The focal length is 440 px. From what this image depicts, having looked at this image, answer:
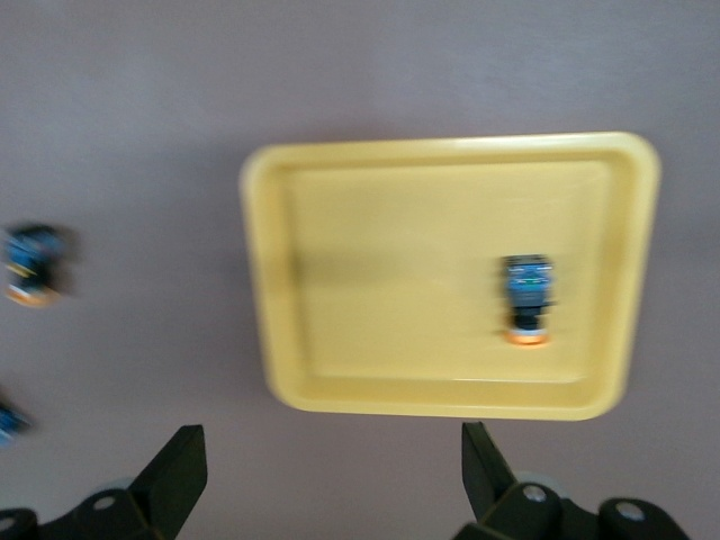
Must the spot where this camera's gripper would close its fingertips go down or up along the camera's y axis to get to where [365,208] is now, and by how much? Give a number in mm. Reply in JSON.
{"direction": "up", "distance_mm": 117}

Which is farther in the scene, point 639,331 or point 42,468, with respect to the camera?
point 42,468

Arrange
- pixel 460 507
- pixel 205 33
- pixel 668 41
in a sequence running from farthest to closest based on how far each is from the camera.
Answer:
pixel 460 507
pixel 205 33
pixel 668 41

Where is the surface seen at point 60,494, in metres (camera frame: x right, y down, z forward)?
(-0.409, 0.301, 0.584)

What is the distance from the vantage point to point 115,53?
1.239 ft

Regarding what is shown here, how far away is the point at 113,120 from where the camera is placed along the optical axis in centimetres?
39.8

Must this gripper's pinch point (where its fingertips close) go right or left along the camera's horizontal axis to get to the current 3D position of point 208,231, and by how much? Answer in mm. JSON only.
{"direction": "left", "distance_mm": 139}

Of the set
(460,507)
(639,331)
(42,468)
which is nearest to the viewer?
(639,331)

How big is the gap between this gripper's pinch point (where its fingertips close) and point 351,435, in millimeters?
341

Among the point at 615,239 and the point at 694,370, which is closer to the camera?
the point at 615,239

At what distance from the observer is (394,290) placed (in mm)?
418

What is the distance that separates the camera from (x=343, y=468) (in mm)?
500

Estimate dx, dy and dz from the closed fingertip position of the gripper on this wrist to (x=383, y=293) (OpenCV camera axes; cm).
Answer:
(3.0, -3.9, 25.7)

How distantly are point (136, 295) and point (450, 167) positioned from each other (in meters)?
0.35

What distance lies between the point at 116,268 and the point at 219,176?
15.9 centimetres

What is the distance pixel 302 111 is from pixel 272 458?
38.6 centimetres

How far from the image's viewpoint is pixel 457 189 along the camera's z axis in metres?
0.38

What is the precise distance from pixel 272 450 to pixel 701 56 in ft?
1.78

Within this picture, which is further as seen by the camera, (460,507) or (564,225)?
(460,507)

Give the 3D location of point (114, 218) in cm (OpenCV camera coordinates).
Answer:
(-24.9, -5.3, 43.3)

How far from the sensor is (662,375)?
408mm

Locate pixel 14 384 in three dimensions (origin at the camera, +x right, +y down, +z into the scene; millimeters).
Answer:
(-426, 137, 527)

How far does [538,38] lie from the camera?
330mm

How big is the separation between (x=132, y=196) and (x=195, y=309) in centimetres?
12.8

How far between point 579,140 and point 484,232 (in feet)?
0.34

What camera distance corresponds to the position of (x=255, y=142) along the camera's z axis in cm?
38.7

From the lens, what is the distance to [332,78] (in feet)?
1.18
